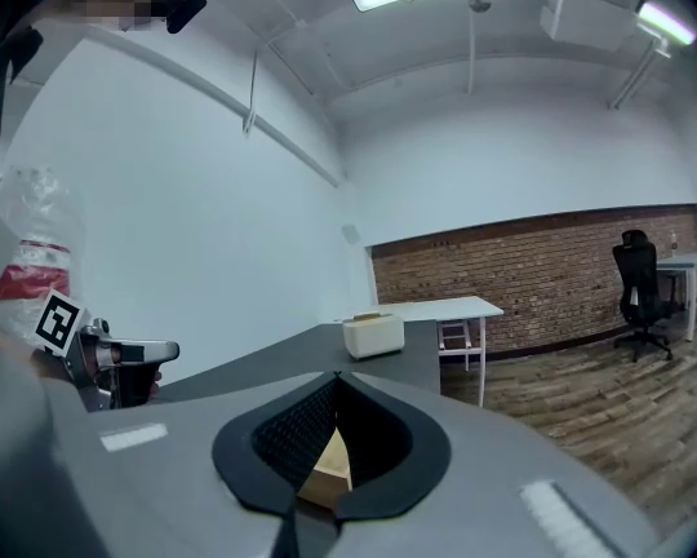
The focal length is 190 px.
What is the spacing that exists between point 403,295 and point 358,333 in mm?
1508

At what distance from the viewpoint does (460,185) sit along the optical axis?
1629 mm

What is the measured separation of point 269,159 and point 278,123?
0.318m

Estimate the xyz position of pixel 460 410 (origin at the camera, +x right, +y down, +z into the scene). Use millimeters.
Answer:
(46, 54, 65)

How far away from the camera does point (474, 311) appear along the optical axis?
1.061 metres

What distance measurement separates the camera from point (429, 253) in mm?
1903

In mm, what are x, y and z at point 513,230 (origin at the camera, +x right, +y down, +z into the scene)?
(1600, -471, 1542)

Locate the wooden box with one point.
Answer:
[329,464]

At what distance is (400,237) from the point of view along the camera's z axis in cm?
189.6

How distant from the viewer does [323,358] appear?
0.694 m

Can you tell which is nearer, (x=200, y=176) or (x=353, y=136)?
(x=200, y=176)

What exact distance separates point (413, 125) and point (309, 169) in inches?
51.64

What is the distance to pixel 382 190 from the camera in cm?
194.3

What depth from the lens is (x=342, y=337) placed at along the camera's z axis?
954 mm

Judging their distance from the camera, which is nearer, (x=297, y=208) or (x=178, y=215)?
(x=178, y=215)

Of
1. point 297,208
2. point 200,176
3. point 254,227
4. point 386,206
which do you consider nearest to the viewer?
point 200,176

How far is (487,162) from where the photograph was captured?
4.899 feet

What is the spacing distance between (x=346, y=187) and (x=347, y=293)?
3.764 ft
